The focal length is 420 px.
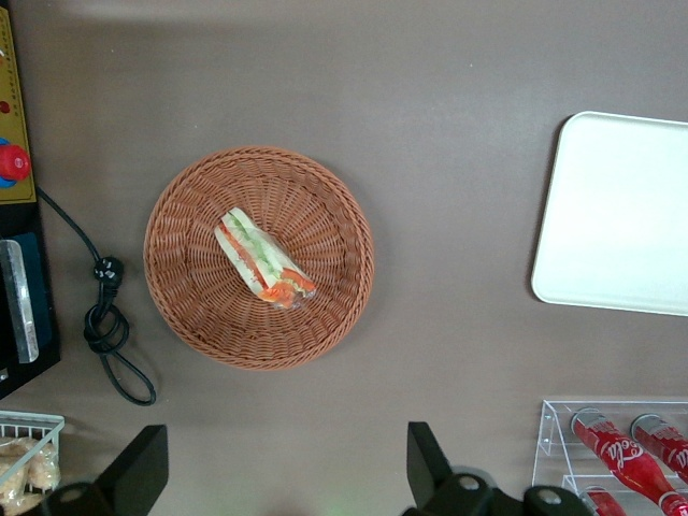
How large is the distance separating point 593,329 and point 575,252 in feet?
0.411

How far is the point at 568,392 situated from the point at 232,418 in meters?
0.517

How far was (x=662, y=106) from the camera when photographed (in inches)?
22.01

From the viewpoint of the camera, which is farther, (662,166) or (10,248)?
(662,166)

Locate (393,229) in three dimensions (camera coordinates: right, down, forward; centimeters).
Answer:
(6.6, -4.7, 58.4)

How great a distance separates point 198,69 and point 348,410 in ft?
1.722

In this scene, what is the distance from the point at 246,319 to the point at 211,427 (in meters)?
0.191

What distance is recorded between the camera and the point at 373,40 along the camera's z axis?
1.759ft

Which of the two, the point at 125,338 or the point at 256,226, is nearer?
the point at 256,226

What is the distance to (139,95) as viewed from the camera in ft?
1.781

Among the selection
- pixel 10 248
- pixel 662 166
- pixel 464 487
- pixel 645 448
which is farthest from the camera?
pixel 645 448

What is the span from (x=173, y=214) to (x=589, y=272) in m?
0.583

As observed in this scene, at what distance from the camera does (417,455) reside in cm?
13.0

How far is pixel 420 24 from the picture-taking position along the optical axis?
0.534 metres

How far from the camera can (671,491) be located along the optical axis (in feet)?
1.621

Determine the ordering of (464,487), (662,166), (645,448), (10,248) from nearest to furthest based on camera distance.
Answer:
(464,487) → (10,248) → (662,166) → (645,448)

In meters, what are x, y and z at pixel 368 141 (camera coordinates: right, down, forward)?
(0.029, -0.164, 0.561)

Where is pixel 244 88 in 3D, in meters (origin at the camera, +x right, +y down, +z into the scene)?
(-0.134, -0.229, 0.544)

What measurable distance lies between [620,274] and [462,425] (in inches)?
12.75

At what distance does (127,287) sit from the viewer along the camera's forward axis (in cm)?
59.2

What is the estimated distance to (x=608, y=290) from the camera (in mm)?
606

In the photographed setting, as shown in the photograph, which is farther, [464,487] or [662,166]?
[662,166]

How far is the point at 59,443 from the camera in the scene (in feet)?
2.090
